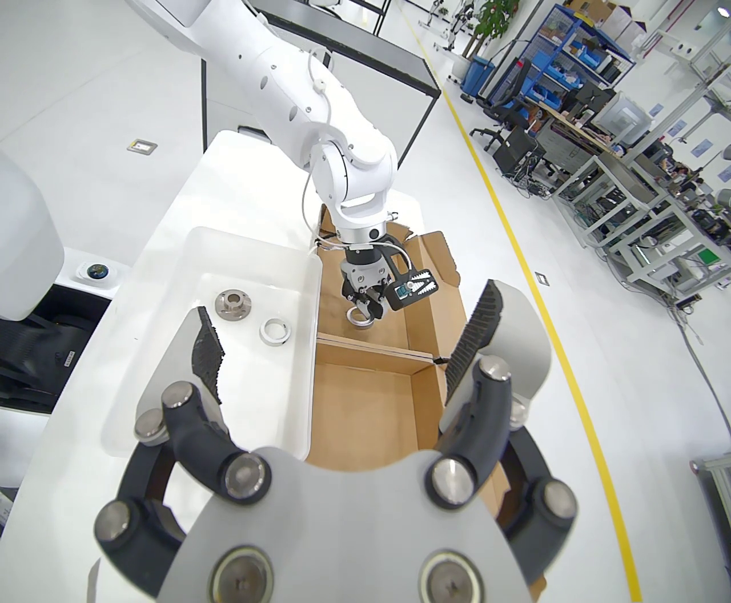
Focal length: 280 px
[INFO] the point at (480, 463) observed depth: 6.1 centimetres.
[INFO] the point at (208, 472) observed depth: 6.3 centimetres.
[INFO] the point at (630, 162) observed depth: 322.0 centimetres.
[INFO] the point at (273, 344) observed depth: 43.8 centimetres.
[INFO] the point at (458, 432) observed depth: 6.8 centimetres.
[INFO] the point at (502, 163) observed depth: 334.6 centimetres.
